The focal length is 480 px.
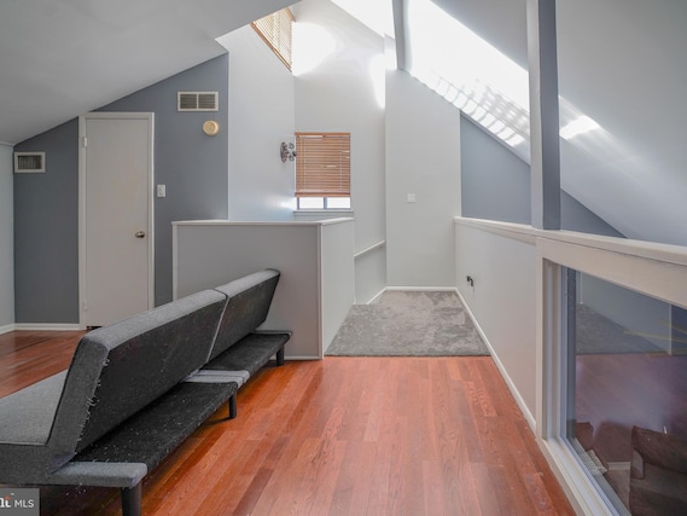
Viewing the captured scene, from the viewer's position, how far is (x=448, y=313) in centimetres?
494

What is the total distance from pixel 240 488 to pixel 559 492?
1.16 meters

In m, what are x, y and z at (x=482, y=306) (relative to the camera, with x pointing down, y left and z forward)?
(0.39, -1.13, 3.94)

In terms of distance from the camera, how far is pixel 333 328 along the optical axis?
13.2ft

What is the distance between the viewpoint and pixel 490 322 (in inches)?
138

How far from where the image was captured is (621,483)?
1.46 m

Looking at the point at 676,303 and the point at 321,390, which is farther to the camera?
the point at 321,390

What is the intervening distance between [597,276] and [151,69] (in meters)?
3.93

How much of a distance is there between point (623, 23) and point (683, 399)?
1.79 m

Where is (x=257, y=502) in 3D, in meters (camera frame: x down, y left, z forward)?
(0.86, 0.30, 1.70)

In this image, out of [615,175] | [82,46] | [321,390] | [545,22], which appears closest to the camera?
[545,22]

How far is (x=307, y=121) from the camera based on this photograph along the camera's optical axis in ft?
23.4

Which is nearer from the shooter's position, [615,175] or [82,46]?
[82,46]

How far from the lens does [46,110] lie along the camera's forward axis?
405cm

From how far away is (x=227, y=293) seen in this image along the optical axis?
2.39 metres

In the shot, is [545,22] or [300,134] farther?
[300,134]

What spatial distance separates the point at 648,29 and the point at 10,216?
4.99 meters

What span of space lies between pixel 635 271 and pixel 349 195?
6.02m

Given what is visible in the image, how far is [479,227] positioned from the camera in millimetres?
4055

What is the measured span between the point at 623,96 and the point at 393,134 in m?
3.83

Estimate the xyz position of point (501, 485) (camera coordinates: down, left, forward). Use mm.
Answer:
(850, -592, 1810)

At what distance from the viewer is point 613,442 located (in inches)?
62.3

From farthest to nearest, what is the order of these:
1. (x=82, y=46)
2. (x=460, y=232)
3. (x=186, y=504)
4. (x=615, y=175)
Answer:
(x=460, y=232)
(x=615, y=175)
(x=82, y=46)
(x=186, y=504)
